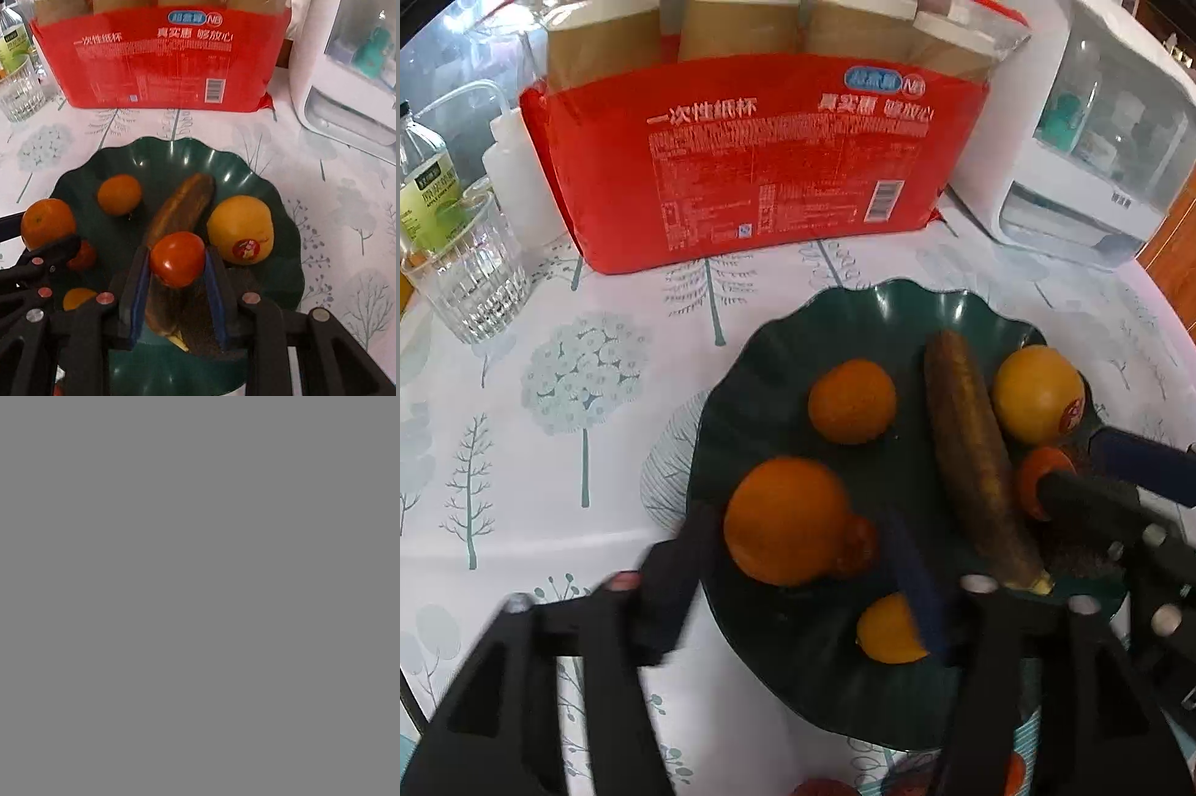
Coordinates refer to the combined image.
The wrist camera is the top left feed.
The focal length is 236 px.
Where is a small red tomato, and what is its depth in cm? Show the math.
Pixel: (176, 259)
Edges: (149, 260), (205, 260)
Size in pixels = 205 - 149 = 56 px
Actual size: about 2.7 cm
Distance = focal length * actual size / size in pixels = 236 * 2.7 / 56 = 11.4 cm
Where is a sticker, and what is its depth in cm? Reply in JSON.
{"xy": [247, 250], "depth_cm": 15.8}
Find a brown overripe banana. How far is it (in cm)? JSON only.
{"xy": [179, 207], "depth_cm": 18.1}
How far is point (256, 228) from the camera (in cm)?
15.8
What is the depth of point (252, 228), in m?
0.158
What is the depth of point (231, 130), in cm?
27.3
